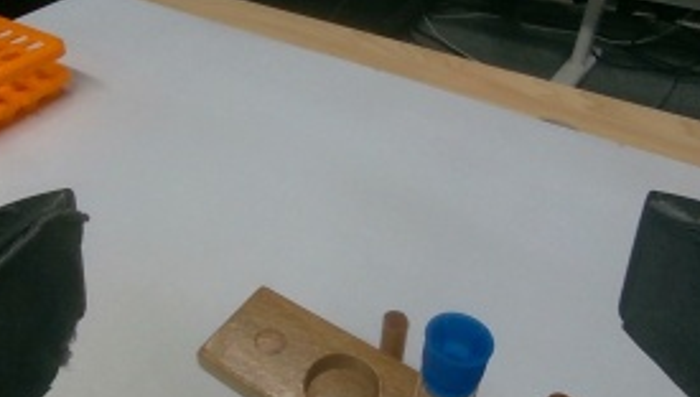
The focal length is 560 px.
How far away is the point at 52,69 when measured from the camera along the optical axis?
437 mm

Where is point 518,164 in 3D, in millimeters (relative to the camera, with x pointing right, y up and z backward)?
(115, 24, -395)

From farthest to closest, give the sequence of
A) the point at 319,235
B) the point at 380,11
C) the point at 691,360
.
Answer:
1. the point at 380,11
2. the point at 319,235
3. the point at 691,360

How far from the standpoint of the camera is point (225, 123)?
0.428 meters

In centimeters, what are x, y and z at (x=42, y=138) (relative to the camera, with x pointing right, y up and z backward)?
(-24.1, 4.7, -40.8)

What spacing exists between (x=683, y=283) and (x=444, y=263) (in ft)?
0.801

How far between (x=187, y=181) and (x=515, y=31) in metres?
1.828

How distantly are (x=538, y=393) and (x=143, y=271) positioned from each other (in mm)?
216

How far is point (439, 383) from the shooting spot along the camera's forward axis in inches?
5.50

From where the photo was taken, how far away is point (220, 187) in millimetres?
370

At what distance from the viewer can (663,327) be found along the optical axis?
3.34 inches

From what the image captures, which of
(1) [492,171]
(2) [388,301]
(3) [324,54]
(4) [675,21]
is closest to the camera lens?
(2) [388,301]

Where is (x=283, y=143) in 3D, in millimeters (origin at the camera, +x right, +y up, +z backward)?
(-50, 41, -408)

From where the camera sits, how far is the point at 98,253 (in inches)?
12.64

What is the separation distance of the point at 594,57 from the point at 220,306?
1.762 meters

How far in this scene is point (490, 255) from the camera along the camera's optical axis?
0.330m

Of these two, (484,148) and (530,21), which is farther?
(530,21)

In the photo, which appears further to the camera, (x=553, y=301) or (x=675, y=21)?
(x=675, y=21)

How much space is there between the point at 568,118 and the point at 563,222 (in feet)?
0.502

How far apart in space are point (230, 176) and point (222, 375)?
219 millimetres

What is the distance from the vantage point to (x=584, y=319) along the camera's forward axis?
29.9 cm

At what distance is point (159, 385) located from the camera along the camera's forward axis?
0.260 metres

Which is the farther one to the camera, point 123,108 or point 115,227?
point 123,108
